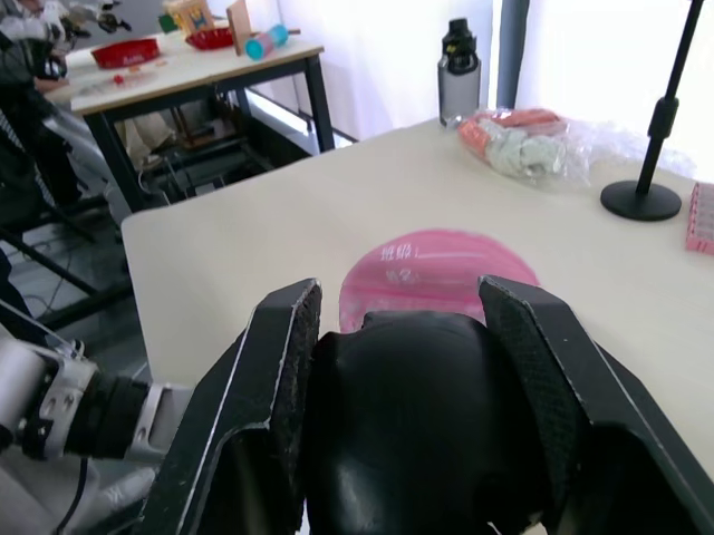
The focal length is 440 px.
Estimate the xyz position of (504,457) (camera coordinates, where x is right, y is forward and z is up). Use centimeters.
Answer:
(2.1, 6.3, -2.8)

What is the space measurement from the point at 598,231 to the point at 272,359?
59.9 centimetres

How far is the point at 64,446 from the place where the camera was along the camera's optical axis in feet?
0.961

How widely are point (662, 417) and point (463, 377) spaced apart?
2.7 cm

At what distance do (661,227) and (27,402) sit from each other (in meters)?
0.678

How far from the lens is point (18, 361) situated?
29.5 centimetres

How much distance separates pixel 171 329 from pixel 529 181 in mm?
550

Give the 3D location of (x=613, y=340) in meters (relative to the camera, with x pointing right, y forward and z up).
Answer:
(0.252, 0.426, -0.076)

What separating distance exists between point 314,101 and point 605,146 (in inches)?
41.98

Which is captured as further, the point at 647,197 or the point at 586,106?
the point at 586,106

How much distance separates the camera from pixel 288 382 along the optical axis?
0.214ft

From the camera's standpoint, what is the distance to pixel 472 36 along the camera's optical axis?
784 millimetres

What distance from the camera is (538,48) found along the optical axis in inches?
35.21

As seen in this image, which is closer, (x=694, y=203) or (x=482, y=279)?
(x=482, y=279)

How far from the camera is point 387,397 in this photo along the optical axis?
6.9 centimetres

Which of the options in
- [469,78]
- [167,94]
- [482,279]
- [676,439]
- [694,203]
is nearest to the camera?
[676,439]

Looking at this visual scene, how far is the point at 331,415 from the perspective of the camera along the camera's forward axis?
0.232 ft

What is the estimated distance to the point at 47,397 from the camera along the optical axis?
295 millimetres

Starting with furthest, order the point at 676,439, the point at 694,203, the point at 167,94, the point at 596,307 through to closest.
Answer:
the point at 167,94 > the point at 694,203 > the point at 596,307 > the point at 676,439

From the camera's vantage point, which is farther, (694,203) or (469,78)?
(469,78)

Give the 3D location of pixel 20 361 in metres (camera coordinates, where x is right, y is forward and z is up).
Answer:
(-0.231, 0.296, -0.068)

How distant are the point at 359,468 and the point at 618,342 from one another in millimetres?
445

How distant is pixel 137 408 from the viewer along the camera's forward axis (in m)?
0.312
